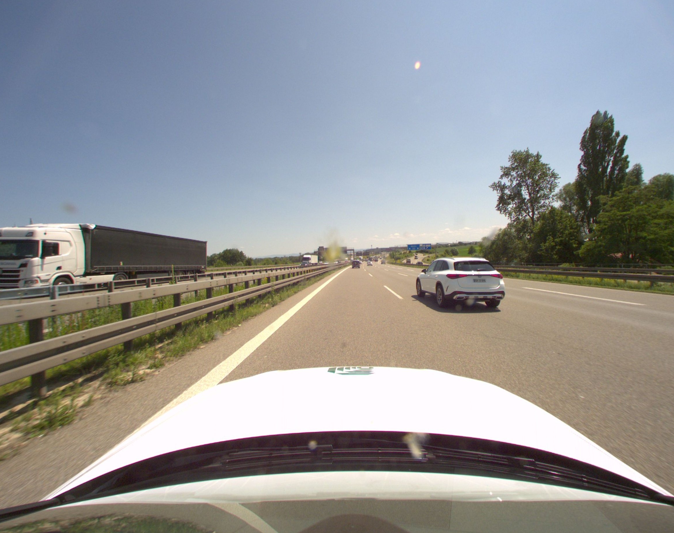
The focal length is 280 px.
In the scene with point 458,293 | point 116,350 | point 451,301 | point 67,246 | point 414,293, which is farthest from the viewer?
point 67,246

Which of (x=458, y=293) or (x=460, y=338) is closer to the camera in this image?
(x=460, y=338)

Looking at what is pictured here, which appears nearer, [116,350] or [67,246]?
[116,350]

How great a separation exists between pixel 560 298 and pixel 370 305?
7745 mm

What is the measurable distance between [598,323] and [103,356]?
10.0 meters

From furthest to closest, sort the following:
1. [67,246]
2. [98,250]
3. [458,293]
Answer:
[98,250]
[67,246]
[458,293]

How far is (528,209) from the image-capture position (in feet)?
210

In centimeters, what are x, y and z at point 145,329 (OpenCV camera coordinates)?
(-301, 99, 459)

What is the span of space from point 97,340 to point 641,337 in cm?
923

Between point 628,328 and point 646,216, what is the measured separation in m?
40.8

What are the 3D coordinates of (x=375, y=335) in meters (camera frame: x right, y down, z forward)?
(0.81, 1.41, 5.77)

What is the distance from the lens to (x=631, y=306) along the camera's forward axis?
8.89m

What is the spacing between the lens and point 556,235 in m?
49.8

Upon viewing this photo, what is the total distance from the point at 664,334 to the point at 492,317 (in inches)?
123

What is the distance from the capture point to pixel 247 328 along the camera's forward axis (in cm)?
675

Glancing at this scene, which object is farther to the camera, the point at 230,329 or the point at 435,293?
the point at 435,293

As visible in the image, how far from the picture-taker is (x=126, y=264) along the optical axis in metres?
20.3

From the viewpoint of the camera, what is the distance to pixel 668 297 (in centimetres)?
1086

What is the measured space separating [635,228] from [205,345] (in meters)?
47.5

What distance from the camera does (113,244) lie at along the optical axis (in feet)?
63.1

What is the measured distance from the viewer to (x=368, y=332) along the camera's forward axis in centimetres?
608

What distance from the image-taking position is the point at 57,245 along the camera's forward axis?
53.0 ft

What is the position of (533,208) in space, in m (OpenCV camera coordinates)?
(42.85, -12.49, 59.21)
